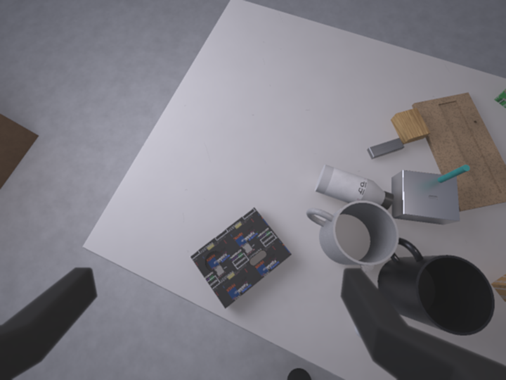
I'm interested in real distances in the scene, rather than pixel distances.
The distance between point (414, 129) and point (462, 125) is 10 cm.
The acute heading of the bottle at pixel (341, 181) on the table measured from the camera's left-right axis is 22°.
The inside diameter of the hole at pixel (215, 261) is 3 cm.
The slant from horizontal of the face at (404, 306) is 90°.
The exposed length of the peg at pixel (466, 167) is 6 cm.
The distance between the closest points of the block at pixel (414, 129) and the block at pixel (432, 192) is 7 cm.
